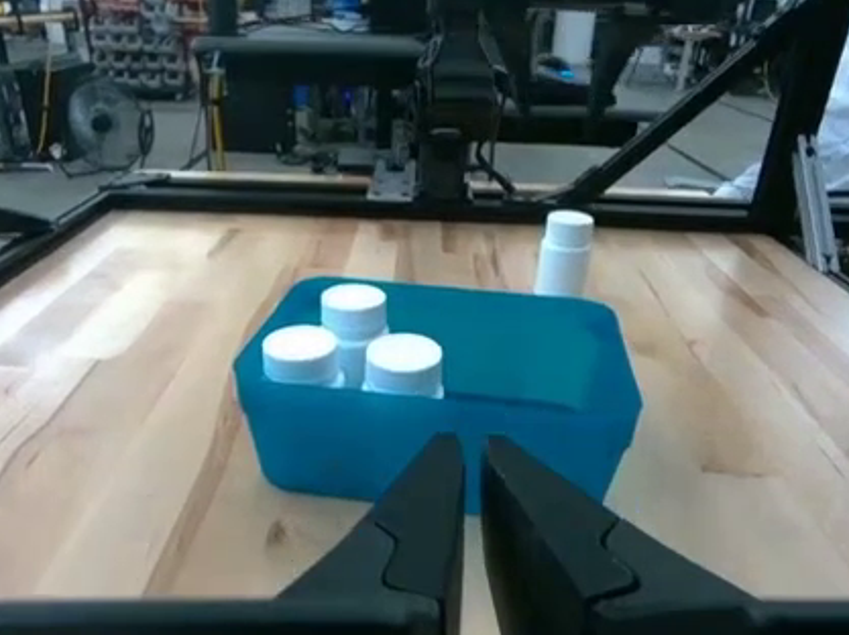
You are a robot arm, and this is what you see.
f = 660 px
In an upside-down mirrored copy of this picture, flipped only top to bottom, which half holds the bottle located at x=567, y=233: right or left?
Answer:
Right.
Which direction, right or left, do you sweep the bottle located at x=567, y=233 to get it farther from the gripper, as the camera sees it?
Answer:
Right.
